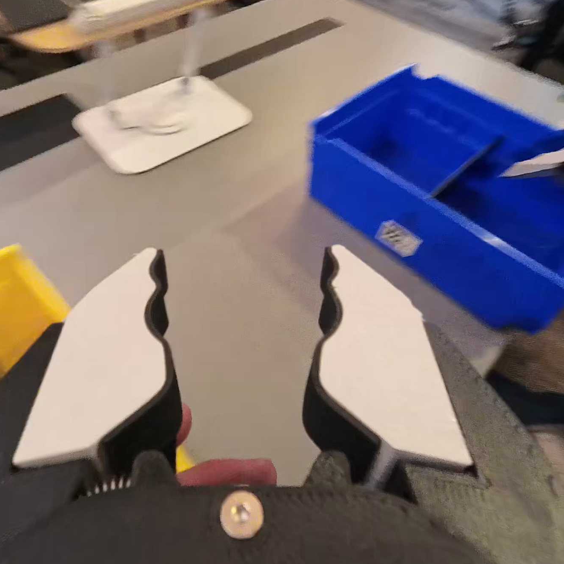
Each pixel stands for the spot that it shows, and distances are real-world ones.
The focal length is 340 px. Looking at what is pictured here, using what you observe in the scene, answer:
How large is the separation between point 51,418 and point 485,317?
0.406 meters

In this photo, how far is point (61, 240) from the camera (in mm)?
373

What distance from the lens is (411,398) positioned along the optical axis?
0.073m

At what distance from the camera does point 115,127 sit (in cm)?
48.0

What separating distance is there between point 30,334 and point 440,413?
34.8cm

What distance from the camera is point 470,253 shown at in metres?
0.336

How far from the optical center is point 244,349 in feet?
1.111

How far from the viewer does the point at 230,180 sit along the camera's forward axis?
459 mm

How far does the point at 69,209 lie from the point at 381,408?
45.0 centimetres

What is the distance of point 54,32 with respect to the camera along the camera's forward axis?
30.1cm

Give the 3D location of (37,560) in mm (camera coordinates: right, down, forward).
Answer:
(-32, 36, 42)

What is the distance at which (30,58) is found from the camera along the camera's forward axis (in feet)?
5.685

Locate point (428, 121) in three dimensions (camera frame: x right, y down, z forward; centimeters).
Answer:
(19.5, -22.1, 49.3)

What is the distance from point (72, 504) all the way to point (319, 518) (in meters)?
0.036

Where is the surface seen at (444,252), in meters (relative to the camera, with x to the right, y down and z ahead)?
(0.156, -0.030, 0.358)

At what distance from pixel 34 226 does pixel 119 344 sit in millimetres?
404

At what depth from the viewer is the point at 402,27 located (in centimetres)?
76.6

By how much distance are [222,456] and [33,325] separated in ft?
0.682
